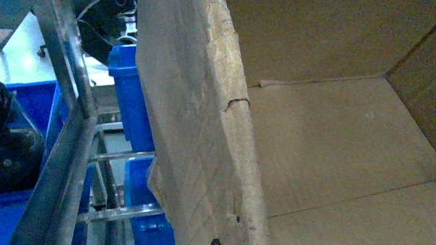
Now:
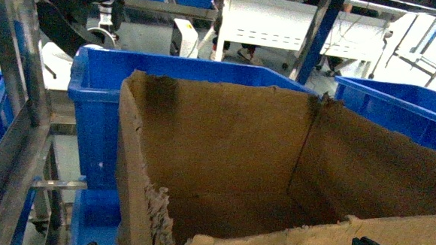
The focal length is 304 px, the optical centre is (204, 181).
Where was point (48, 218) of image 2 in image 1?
[105, 202]
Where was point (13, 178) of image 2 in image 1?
[77, 151]
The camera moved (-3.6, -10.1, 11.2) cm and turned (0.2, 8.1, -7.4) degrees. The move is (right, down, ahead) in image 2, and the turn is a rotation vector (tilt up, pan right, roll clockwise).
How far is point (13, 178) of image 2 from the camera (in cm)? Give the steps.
Match in image 1: (77, 151)
Lens distortion: small
With the camera's turn undone = (77, 151) rotated by (-0.2, -8.1, 7.4) degrees = (29, 130)
Disparity in y = 130 − 178 = -48 px
Pixels from centre = 130 − 181 = -51 px
Depth = (focal length × move down − pixels from centre × move ahead) / disparity = (304 × (-10.1) − (-51) × 11.2) / (-48) = (-3070.4 − (-571.2)) / (-48) = -2499.2 / (-48) = 52.1 cm
